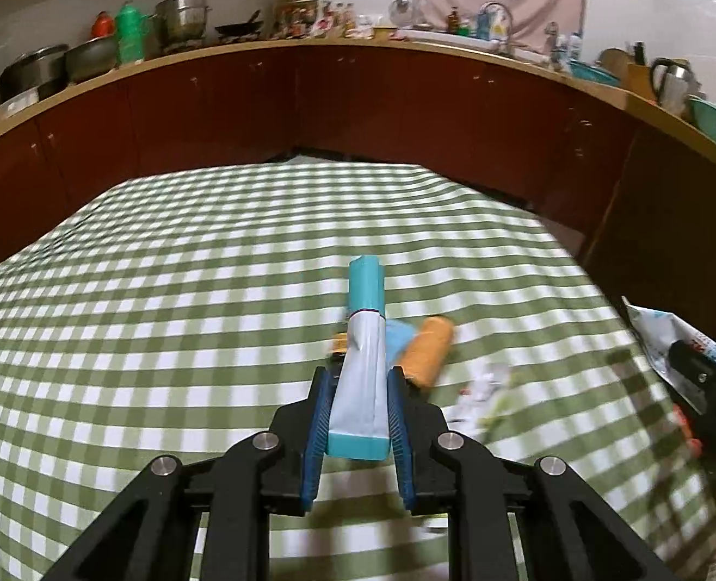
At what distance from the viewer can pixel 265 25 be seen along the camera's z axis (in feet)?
4.93

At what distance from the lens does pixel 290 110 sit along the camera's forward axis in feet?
5.65

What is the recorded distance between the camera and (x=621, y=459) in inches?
5.46

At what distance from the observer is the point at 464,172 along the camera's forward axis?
5.340 ft

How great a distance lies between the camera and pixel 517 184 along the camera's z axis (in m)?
1.54

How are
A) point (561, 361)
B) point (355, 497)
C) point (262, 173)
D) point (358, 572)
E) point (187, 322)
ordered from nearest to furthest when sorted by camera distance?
point (358, 572), point (355, 497), point (561, 361), point (187, 322), point (262, 173)

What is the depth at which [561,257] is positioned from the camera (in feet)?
0.94

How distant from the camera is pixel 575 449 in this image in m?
0.15

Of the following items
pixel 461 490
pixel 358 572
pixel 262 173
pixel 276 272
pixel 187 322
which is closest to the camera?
pixel 461 490

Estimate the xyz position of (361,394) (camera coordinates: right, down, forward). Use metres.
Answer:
(0.001, 0.034, 0.108)

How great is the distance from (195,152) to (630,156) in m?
1.49

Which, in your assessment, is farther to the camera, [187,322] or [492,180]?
[492,180]

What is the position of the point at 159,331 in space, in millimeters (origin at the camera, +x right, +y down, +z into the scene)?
(-142, 28, 210)

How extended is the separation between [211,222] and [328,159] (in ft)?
5.80

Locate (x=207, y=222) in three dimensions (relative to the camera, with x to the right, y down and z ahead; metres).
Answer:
(-0.161, -0.073, 0.329)

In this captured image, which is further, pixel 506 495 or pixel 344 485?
pixel 344 485

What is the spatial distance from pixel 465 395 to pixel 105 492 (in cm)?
20.9

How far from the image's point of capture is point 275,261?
269mm

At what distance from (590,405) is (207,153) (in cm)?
156.8

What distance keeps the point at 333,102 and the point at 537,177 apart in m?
1.17

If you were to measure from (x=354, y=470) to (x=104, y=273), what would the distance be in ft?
0.93

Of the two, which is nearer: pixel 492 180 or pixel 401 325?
pixel 401 325

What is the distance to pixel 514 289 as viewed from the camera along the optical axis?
247mm
